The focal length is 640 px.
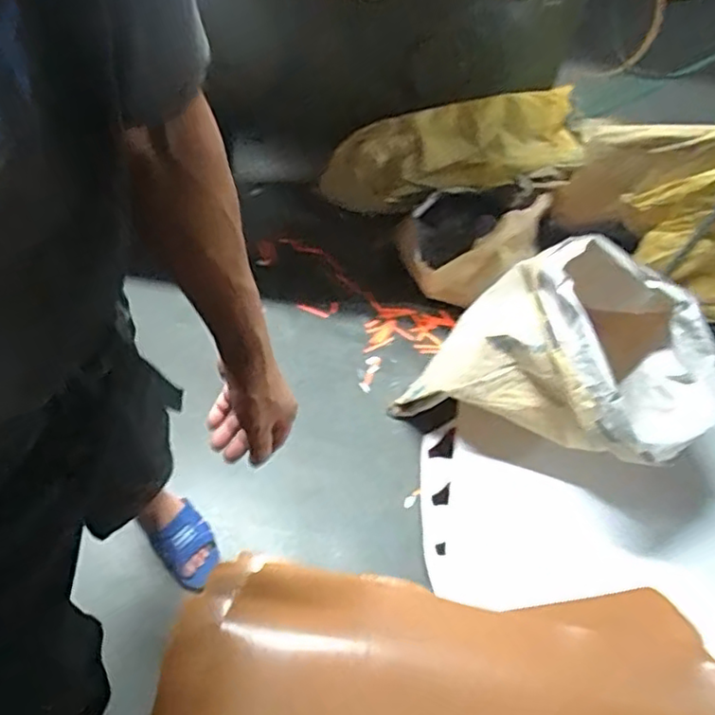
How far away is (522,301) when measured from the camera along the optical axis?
1292 mm

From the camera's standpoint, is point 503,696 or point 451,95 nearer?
point 503,696

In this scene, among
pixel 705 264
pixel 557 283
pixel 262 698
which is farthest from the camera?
pixel 705 264

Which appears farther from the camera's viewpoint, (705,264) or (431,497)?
(705,264)

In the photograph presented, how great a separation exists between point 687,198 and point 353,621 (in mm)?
1227

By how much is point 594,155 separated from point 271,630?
1.25 metres

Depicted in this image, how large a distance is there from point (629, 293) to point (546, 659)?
25.80 inches

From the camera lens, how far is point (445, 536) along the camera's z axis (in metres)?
1.23

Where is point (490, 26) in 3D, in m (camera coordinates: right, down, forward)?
(0.322, -0.809, 1.576)

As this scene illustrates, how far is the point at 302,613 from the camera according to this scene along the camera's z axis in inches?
31.10

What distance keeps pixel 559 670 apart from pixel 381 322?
1.03 meters

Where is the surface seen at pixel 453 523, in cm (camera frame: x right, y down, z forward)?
(18.4, 32.0, 125.1)

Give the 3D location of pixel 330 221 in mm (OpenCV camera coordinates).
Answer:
(-82, -414, 1941)

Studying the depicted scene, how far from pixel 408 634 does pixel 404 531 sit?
55.4cm

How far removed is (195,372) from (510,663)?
882 millimetres

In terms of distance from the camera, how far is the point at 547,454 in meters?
1.41

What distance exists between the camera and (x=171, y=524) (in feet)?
4.17

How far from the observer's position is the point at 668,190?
149.4 cm

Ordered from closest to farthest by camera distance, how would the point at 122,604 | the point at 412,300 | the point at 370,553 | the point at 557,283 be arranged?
the point at 557,283
the point at 122,604
the point at 370,553
the point at 412,300

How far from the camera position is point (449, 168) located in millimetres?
1740

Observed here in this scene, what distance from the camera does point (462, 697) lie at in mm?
752

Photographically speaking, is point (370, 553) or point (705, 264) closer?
point (370, 553)

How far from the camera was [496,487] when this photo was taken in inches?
50.43
